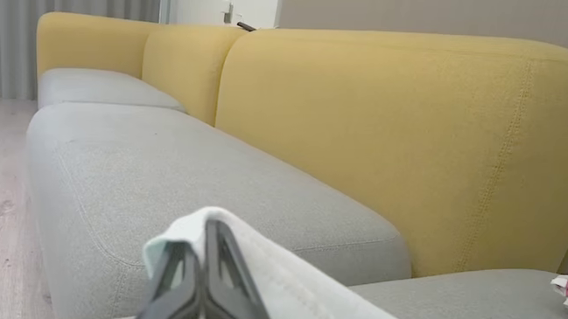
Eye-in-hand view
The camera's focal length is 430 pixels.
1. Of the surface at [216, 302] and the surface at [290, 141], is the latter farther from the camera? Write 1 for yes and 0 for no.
1
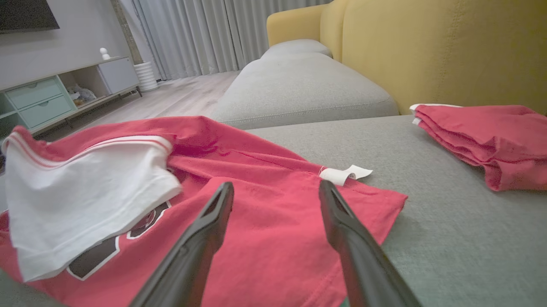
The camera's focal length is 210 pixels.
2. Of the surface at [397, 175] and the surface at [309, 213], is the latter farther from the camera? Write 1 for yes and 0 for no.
0
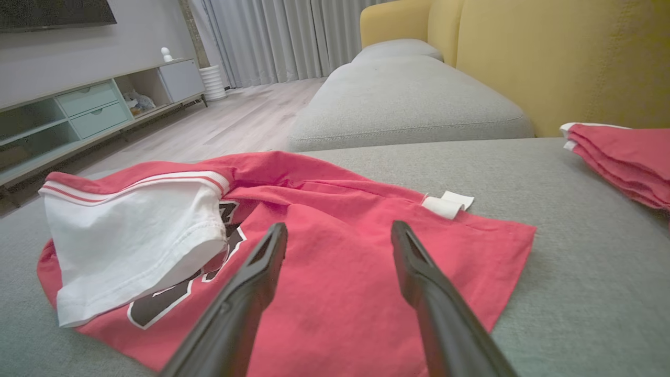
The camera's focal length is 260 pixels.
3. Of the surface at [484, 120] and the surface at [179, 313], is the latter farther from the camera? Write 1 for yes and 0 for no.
0
